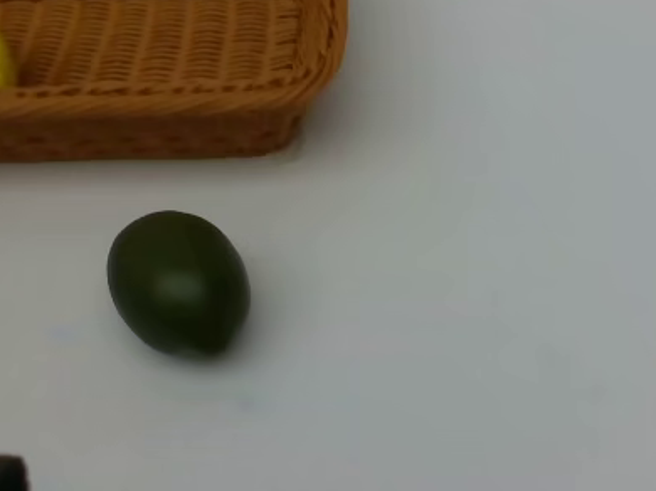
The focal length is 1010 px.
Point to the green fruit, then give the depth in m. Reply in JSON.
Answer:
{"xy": [177, 281], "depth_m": 0.431}

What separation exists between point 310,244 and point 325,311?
4.5cm

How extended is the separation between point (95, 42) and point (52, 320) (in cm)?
22.5

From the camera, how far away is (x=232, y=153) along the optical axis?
0.559 m

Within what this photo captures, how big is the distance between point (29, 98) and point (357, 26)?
0.737ft

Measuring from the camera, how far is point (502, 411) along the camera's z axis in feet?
1.431

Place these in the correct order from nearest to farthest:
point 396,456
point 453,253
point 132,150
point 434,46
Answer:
point 396,456, point 453,253, point 132,150, point 434,46

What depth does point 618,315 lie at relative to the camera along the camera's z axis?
467 millimetres

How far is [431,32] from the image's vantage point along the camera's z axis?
0.630m

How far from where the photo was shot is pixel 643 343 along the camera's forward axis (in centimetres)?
45.5

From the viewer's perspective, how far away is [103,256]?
0.517 metres

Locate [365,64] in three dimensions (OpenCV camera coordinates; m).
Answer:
(0.023, -0.109, 0.612)

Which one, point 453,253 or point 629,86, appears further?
point 629,86

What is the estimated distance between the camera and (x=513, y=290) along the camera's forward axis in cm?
48.2

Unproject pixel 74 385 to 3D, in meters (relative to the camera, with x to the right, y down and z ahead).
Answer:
(-0.114, 0.063, 0.462)

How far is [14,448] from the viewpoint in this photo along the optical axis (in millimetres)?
442

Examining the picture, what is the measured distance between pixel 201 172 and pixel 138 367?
131 millimetres

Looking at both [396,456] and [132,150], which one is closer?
[396,456]
